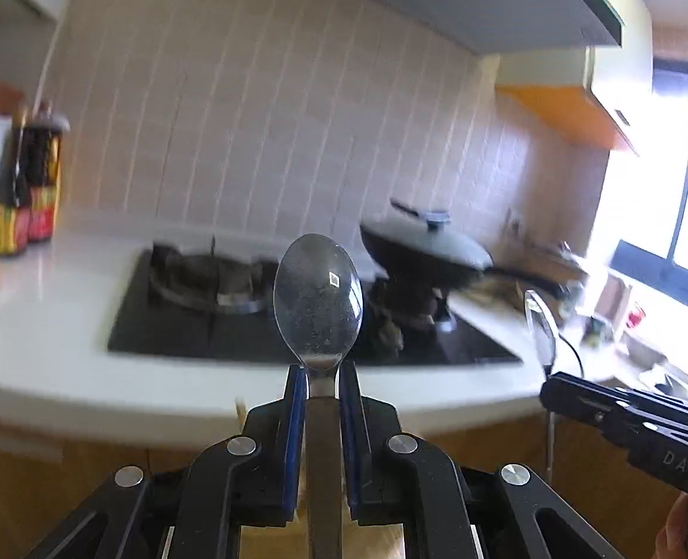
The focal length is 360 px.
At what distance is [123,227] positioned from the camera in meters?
0.74

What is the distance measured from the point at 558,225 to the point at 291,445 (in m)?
1.56

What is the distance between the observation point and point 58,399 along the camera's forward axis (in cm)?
25.3

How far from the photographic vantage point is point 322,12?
741 millimetres

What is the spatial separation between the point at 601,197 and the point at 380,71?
3.218 feet

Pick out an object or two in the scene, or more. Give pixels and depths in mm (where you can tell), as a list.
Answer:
- white counter (47, 332): 329 mm
- steel spoon (319, 294)

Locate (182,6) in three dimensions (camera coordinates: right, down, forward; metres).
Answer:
(-0.366, -0.646, 0.610)

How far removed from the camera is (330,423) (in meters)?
0.10

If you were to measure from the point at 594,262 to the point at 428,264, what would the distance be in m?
1.06

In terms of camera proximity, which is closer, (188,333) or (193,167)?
(188,333)

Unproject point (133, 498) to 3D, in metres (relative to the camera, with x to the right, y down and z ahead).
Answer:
(-0.043, 0.046, 0.056)

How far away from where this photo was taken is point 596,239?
3.939 ft

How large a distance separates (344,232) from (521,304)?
62.9cm

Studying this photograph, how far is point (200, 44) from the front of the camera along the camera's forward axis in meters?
0.67

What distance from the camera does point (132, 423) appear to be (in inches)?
11.44

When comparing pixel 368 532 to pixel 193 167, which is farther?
pixel 193 167

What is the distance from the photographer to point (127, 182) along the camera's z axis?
719 mm
